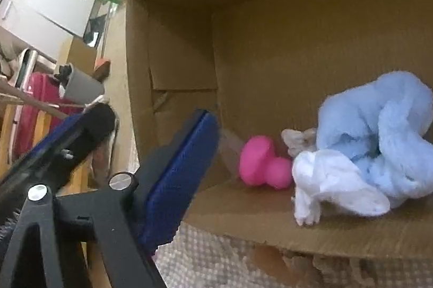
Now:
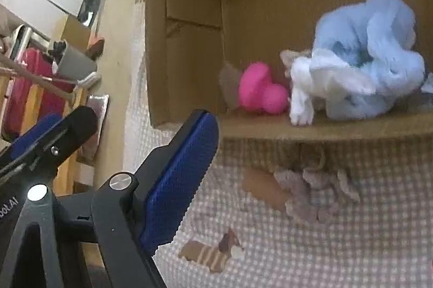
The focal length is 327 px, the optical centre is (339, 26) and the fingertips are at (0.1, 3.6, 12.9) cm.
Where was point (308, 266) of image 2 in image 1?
out of view
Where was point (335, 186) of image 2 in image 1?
[347, 272]
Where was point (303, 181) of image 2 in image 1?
[313, 267]
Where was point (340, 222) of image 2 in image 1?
out of view
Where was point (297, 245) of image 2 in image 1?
out of view
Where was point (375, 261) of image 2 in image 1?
out of view
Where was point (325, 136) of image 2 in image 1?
[333, 252]
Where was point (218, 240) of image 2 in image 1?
out of view
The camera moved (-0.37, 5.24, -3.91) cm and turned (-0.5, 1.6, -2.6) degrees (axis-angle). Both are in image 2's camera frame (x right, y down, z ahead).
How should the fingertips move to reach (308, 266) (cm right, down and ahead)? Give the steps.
Match in image 1: out of view, so can't triangulate
Depth by eye: about 20.5 cm
Right of the camera: about -2.4 cm
Down from the camera: about 18.9 cm
From the fingertips = (right, down, depth) - fingertips = (-2.4, 18.9, 20.5) - (0.1, 3.6, 12.9) = (-2.5, 15.3, 7.6) cm
Between the fingers? no
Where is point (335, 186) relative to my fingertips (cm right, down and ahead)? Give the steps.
Match in image 1: (347, 272)
Lens distortion: too large to triangulate
Depth by eye: about 22.7 cm
Right of the camera: about -0.3 cm
Down from the camera: about 12.2 cm
From the fingertips = (right, down, depth) - fingertips = (-0.3, 12.2, 22.7) - (0.1, 3.6, 12.9) = (-0.4, 8.6, 9.8) cm
Between the fingers? no
